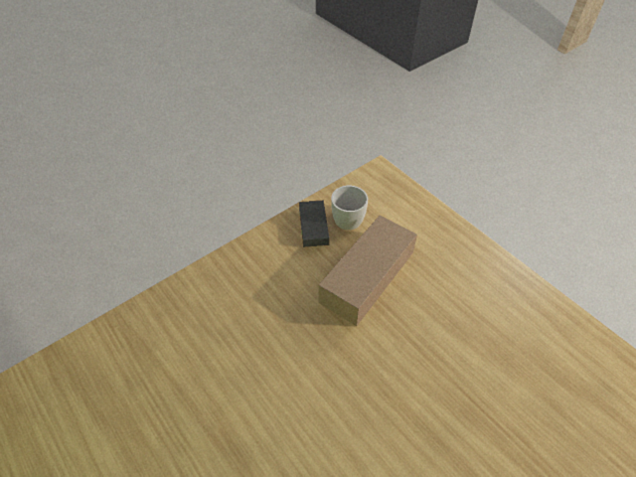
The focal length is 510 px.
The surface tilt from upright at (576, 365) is 90°.
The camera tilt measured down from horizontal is 51°.
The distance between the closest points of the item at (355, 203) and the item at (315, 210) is 12 millimetres.
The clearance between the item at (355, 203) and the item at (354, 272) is 29 millimetres.
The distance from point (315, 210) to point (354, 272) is 180 millimetres.
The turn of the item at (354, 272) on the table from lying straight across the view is 54°.
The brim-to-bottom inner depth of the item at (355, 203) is 53 millimetres.
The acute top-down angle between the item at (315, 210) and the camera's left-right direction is 84°.
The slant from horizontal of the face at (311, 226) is 0°.
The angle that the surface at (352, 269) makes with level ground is 0°.
